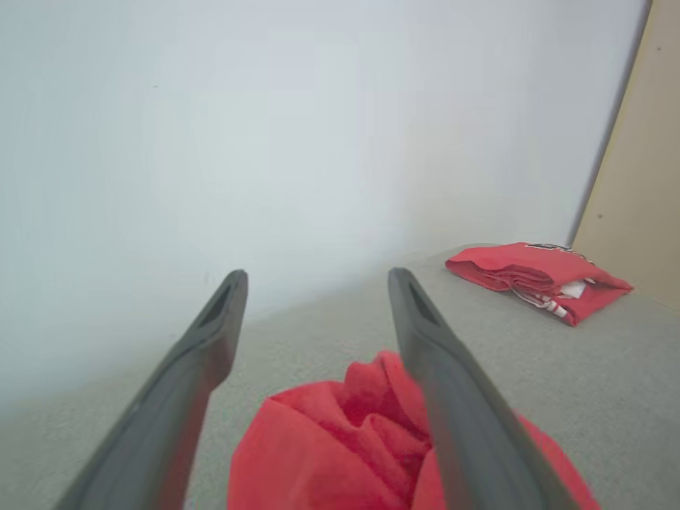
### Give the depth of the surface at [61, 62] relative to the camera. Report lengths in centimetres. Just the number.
31.0

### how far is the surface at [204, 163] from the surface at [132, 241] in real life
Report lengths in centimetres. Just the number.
13.2

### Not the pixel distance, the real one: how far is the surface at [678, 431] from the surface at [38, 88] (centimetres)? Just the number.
66.1

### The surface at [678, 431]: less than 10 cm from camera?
no

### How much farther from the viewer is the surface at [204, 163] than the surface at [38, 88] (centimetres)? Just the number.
11.8

